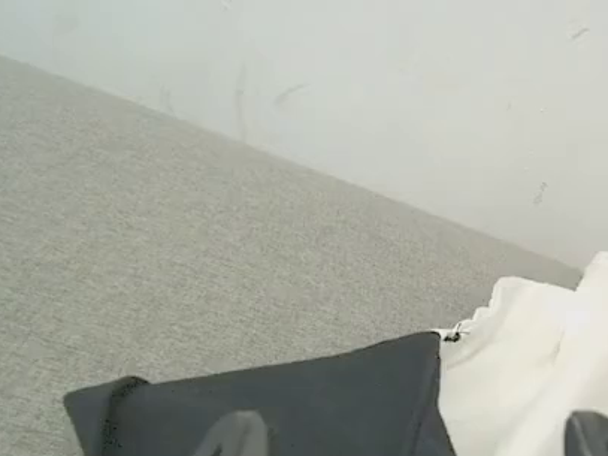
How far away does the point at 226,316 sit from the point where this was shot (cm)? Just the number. 29.8
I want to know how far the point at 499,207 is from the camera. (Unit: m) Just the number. 0.627
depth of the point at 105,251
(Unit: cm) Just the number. 31.9
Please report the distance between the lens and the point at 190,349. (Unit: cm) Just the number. 27.6
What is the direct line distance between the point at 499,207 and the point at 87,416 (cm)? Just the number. 47.3
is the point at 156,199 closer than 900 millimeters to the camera yes
